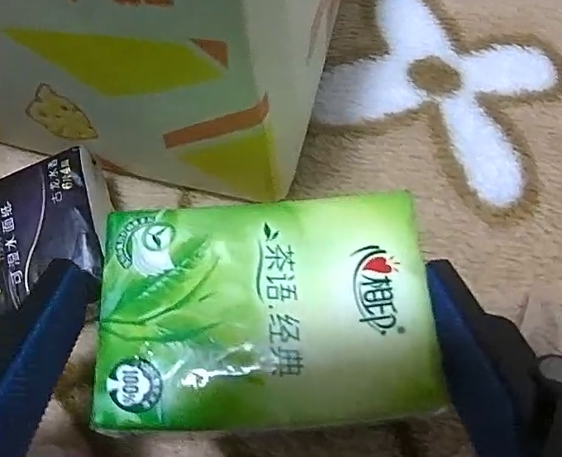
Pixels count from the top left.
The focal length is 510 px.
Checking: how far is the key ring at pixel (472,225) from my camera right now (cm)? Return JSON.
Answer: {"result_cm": null}
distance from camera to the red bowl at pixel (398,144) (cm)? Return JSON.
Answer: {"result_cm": null}
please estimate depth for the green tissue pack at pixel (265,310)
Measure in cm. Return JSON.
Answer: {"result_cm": 10.3}
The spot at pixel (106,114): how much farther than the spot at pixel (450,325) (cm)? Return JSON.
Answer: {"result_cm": 2.5}
